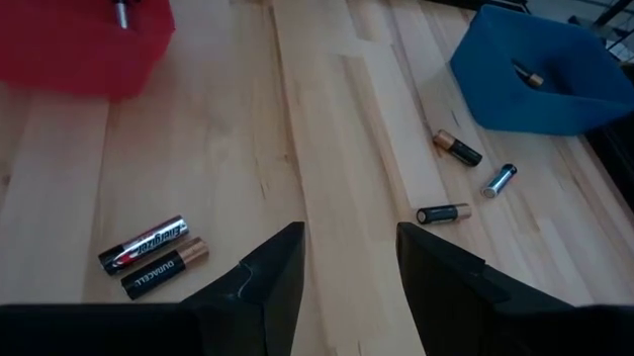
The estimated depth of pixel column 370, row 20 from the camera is 39.4 cm.
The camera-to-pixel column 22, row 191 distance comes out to 19.9 cm.
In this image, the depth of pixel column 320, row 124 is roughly 29.3 cm.
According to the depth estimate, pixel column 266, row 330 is 6.3 cm from the camera.
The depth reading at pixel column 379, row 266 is 24.5 cm.
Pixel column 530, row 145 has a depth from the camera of 37.1 cm.
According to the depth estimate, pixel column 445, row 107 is 35.7 cm from the camera.
